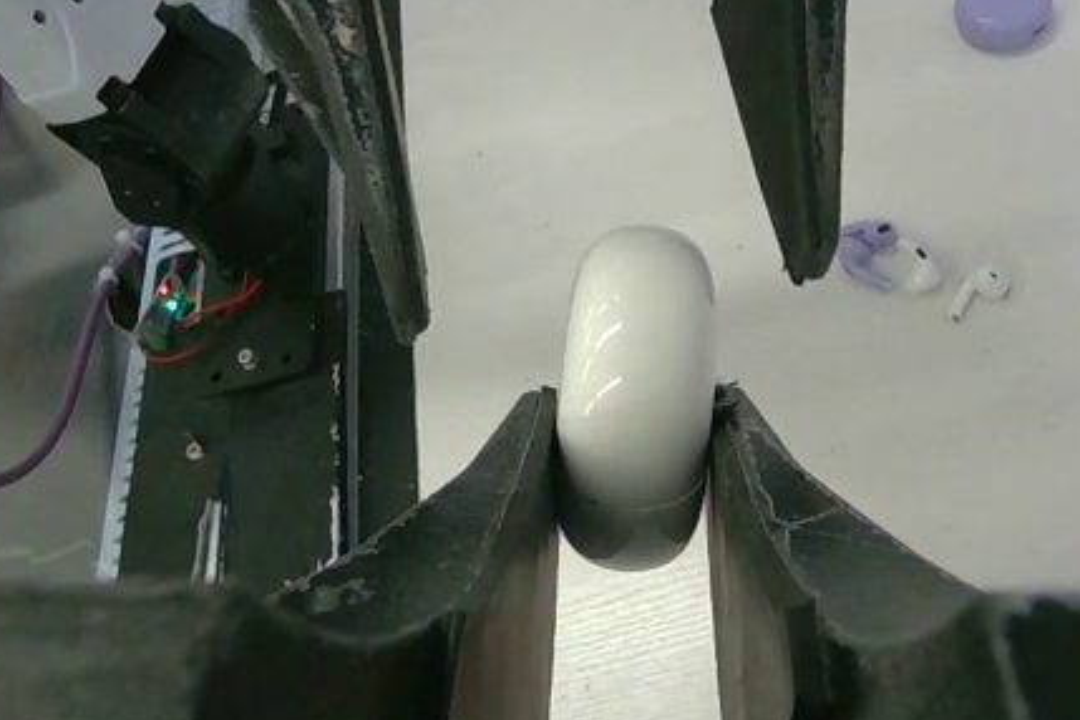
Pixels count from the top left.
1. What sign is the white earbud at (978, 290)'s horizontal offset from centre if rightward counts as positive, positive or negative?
positive
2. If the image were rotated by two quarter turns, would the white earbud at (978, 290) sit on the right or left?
left
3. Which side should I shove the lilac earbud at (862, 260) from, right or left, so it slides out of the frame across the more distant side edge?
right
